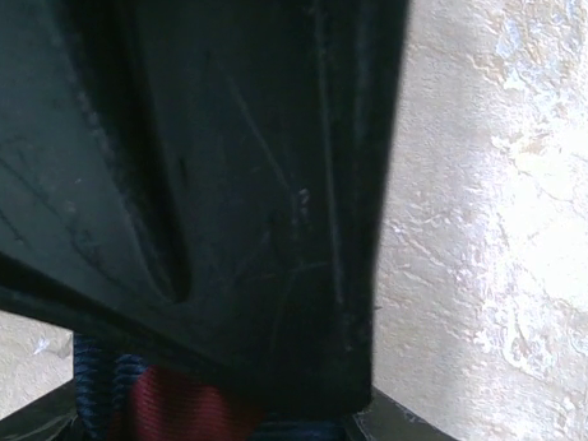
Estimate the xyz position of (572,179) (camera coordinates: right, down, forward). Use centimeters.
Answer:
(7.5, -1.1, 15.5)

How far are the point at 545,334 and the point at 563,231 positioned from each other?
0.028 meters

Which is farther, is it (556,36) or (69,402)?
(556,36)

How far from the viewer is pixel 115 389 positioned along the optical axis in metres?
0.103

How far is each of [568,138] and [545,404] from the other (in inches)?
2.86

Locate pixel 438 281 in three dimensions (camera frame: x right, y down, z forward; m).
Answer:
(0.039, 0.017, 0.154)

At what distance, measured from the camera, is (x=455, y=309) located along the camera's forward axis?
0.154 meters

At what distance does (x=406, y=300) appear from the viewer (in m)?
0.154

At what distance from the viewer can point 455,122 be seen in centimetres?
15.7

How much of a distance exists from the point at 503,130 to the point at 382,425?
0.101m

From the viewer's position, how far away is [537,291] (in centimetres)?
15.3

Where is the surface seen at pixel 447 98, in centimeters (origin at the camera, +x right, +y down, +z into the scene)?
(4.2, -3.4, 15.8)

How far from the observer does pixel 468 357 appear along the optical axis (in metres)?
0.152

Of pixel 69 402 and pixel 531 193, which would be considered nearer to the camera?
pixel 69 402

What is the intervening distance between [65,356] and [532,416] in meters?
0.133

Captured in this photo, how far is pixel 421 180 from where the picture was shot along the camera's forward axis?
0.157 metres

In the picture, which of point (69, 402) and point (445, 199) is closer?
point (69, 402)

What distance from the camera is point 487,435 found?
151mm

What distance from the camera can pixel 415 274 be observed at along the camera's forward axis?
15.5cm

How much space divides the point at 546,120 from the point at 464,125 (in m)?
0.022

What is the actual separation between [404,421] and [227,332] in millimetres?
36
